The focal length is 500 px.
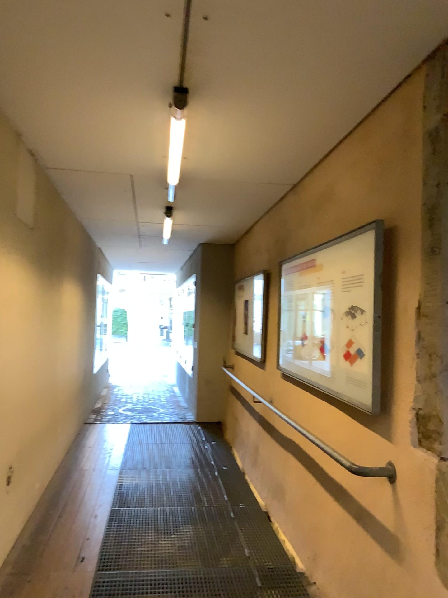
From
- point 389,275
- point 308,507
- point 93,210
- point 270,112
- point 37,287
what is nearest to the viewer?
point 389,275

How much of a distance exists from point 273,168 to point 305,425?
1.77 meters

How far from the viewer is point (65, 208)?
183 inches

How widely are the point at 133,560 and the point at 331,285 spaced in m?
2.08

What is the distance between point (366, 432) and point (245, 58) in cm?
176

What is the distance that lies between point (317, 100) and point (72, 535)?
3119 millimetres

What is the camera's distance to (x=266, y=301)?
4.68 m

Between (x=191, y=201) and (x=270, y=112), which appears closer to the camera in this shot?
(x=270, y=112)

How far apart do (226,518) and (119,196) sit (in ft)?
9.03

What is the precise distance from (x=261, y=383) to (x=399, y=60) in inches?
129

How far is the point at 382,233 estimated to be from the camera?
2.31 m

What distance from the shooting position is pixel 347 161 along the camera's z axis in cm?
287

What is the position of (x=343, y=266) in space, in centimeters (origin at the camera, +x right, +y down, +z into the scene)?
(64, -17, 270)

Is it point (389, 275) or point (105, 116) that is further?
point (105, 116)

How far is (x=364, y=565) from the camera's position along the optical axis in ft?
7.70

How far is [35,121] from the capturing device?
2.75 m

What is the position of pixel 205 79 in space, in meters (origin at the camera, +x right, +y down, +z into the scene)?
(-0.09, -0.97, 2.22)

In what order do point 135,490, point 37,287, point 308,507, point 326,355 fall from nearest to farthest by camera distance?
point 326,355 → point 308,507 → point 37,287 → point 135,490

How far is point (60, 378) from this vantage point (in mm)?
4703

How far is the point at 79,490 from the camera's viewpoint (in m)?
4.18

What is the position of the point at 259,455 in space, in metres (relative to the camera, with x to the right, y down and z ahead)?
(0.31, 1.43, 4.52)

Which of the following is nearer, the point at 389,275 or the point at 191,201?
the point at 389,275

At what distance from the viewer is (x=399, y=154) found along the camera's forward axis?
2223 mm
